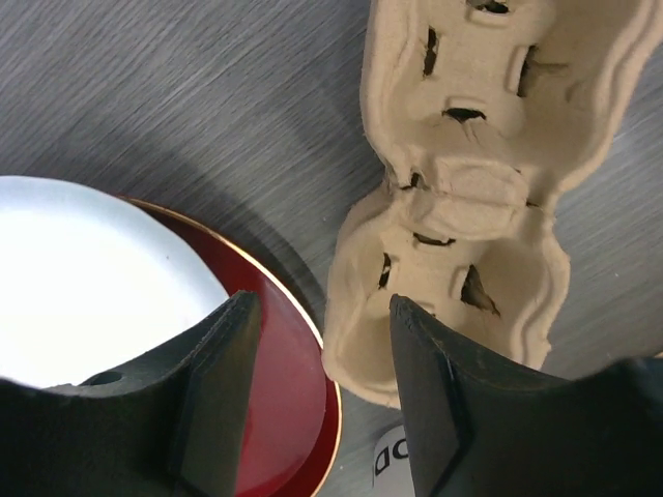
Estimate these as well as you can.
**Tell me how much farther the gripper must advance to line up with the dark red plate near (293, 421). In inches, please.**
0.5 in

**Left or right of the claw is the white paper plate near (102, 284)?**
Left

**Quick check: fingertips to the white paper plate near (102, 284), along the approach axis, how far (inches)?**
2.3 in

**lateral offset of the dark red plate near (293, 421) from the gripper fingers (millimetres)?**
Left: 25 mm

